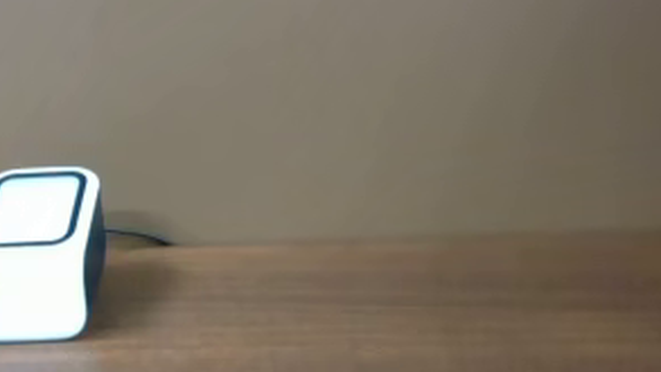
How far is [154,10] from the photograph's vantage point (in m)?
0.57

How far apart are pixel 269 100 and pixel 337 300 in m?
0.18

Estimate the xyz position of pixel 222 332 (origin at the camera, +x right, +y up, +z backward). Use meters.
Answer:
(-0.076, -0.102, -0.498)

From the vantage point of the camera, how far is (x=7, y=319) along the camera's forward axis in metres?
0.48

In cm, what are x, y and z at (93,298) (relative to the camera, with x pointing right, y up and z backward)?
(-17.3, -8.2, -51.6)

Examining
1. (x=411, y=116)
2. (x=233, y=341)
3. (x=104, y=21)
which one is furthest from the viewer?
(x=411, y=116)

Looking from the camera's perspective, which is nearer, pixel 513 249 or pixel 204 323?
pixel 204 323

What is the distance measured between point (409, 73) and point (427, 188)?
0.10 m

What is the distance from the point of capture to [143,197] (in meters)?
0.62

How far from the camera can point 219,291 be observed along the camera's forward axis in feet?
1.82

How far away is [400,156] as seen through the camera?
629 mm

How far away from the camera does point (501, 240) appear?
0.65 m

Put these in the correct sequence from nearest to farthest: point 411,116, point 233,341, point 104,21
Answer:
point 233,341, point 104,21, point 411,116

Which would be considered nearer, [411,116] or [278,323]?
[278,323]

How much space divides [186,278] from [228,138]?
12.3 cm

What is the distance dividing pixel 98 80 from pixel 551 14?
362 mm

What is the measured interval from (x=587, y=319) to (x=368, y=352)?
158 mm

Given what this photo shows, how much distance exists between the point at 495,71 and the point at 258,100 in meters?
0.19

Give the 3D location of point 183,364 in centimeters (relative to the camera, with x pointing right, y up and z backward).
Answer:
(-9.5, -11.6, -46.1)

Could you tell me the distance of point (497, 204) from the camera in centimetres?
65.1

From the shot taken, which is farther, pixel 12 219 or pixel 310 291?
pixel 310 291

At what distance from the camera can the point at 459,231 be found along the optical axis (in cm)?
65.7

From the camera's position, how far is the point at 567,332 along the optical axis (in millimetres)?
501
